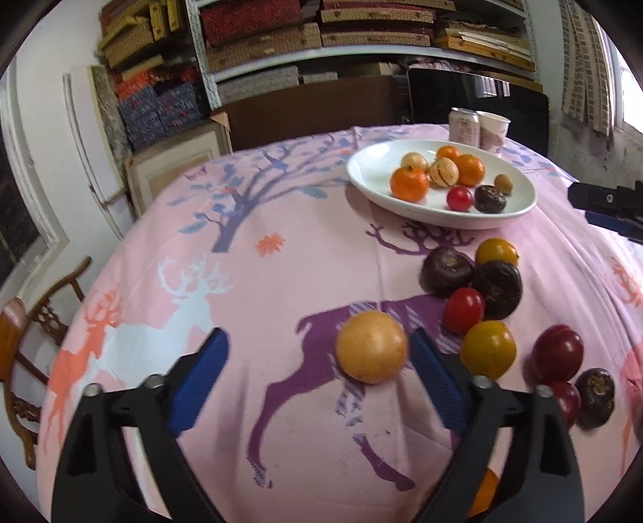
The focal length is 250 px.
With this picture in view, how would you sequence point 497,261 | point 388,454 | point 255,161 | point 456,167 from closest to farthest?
point 388,454 < point 497,261 < point 456,167 < point 255,161

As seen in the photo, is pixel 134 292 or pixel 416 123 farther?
pixel 416 123

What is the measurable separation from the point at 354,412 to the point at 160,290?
21.2 centimetres

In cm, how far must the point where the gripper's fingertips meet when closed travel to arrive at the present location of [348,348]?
2.0

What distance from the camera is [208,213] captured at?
33.9 cm

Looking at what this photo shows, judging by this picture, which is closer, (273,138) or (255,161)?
(255,161)

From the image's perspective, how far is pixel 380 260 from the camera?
21.0cm

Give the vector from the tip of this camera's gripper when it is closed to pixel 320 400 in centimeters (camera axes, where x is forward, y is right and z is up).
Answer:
(0.1, 0.2, -4.6)

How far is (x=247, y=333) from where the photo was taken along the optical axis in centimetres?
17.6

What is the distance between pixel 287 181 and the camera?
364mm

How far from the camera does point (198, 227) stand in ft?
1.02

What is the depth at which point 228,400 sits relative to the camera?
0.14m

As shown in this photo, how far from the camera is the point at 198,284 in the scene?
226 mm

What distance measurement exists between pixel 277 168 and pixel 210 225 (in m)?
0.17

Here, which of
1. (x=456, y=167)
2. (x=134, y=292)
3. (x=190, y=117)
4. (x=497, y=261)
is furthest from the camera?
(x=190, y=117)

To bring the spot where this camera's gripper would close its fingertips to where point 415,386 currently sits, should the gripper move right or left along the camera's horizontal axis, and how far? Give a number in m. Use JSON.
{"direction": "right", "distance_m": 0.059}

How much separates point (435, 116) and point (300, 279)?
44.94 inches

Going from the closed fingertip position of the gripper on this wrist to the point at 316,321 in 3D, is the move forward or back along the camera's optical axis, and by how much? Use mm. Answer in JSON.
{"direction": "forward", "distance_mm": 45}

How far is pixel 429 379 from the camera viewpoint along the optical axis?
3.29 inches

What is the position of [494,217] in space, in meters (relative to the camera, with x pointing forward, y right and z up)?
(0.172, 0.154, 0.042)

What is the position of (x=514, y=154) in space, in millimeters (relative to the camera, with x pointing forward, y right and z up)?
(355, 412, 231)

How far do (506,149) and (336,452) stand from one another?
60.5cm

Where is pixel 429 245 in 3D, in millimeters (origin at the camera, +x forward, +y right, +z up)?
(214, 105, 19)

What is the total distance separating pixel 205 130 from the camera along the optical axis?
37.74 inches

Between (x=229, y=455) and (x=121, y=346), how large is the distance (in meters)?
0.14

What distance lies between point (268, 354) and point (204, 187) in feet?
1.29

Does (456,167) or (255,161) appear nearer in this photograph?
(456,167)
